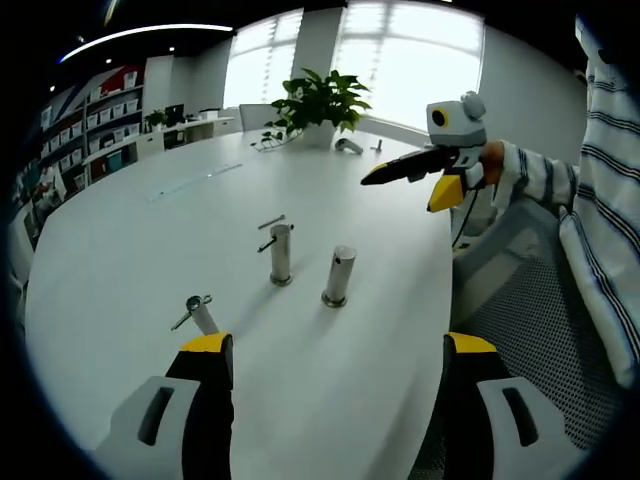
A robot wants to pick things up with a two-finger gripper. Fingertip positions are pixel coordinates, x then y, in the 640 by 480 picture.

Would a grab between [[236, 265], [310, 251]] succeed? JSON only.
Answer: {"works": true}

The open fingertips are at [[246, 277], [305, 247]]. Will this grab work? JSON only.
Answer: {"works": true}

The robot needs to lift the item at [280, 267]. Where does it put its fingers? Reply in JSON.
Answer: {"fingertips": [[264, 242], [297, 270]]}

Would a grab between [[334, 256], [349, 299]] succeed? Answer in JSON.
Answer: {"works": true}

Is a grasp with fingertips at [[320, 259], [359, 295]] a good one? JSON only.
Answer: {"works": true}

